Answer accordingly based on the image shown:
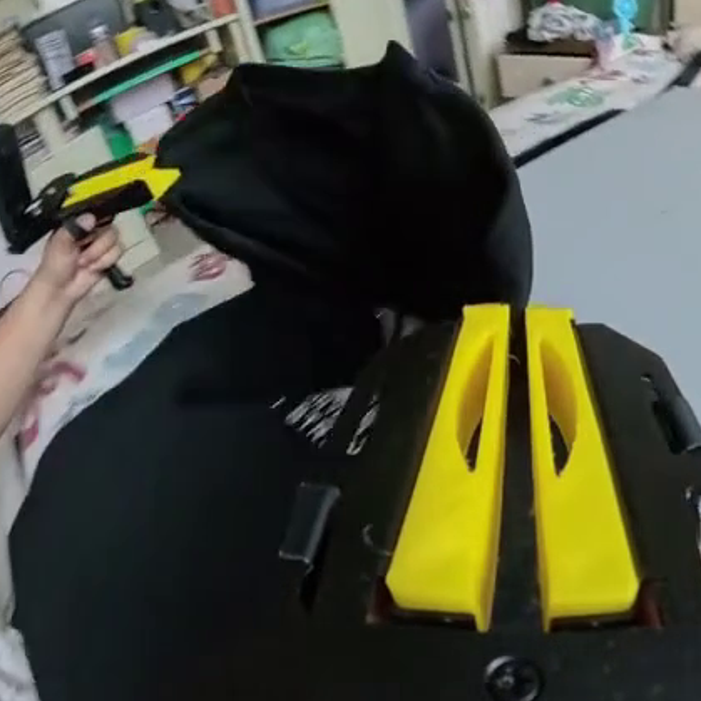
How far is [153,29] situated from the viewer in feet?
9.300

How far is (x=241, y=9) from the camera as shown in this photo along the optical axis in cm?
276.8

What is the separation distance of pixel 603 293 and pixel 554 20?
95.09 inches

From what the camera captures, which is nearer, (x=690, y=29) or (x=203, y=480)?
(x=203, y=480)

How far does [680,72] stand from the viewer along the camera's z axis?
1.421 m

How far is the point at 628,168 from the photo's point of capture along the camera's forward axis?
2.846ft

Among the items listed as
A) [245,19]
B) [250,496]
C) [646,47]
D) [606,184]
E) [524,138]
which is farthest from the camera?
[245,19]

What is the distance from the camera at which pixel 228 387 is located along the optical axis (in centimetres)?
71.3

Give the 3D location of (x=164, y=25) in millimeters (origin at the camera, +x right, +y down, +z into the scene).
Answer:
(-1491, -2182, 2858)

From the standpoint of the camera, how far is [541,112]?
136.1cm

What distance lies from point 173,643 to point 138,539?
15.4cm

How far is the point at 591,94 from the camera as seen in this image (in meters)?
1.419

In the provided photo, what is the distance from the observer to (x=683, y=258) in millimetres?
591

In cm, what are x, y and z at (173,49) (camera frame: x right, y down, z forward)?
(-140.5, -202.7, 293.4)

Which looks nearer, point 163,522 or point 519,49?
point 163,522

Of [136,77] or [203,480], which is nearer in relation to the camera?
[203,480]

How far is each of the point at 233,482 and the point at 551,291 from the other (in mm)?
504

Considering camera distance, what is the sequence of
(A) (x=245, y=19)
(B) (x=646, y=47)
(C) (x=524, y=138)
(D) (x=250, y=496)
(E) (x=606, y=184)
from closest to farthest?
(D) (x=250, y=496), (E) (x=606, y=184), (C) (x=524, y=138), (B) (x=646, y=47), (A) (x=245, y=19)

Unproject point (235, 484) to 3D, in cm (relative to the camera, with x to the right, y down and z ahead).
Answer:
(-14.5, 15.8, 56.8)

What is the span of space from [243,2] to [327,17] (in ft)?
2.210

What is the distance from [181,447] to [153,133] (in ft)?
11.065

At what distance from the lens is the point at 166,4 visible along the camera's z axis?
2873 millimetres

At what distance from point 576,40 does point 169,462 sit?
8.746 ft
